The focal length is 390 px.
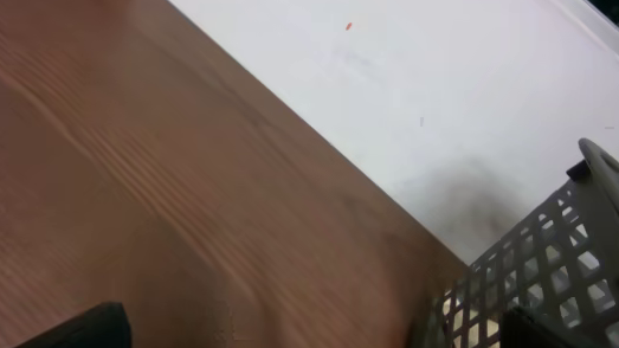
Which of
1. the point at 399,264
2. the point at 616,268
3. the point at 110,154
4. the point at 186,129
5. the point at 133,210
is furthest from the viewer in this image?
the point at 399,264

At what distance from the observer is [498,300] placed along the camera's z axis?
351 millimetres

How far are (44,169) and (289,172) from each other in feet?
0.95

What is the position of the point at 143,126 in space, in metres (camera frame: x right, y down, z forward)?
(-0.191, -0.055, 0.445)

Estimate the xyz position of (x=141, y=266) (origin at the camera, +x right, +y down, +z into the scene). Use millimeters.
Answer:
(-146, 81, 331)

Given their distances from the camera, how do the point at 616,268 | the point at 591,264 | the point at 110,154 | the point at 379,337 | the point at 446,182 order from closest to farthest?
the point at 616,268 → the point at 591,264 → the point at 110,154 → the point at 379,337 → the point at 446,182

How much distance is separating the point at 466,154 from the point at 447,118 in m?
0.06

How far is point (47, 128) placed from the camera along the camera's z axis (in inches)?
14.61

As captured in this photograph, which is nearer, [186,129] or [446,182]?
[186,129]

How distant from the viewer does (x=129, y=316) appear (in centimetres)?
29.8

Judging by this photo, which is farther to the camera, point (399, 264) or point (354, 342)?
point (399, 264)

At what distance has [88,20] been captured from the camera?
0.52m

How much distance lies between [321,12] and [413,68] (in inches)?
6.46

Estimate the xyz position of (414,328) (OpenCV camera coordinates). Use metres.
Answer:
(0.132, 0.194, 0.473)

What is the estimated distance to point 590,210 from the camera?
12.34 inches

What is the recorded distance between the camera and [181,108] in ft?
1.66

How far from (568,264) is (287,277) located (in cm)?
26.1

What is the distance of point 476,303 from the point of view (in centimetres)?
38.0

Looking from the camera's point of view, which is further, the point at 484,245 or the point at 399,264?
the point at 484,245

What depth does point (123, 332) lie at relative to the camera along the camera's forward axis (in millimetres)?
94

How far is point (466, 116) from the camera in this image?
571mm

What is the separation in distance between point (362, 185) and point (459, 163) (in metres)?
0.16

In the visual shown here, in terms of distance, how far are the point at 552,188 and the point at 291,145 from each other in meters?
0.40
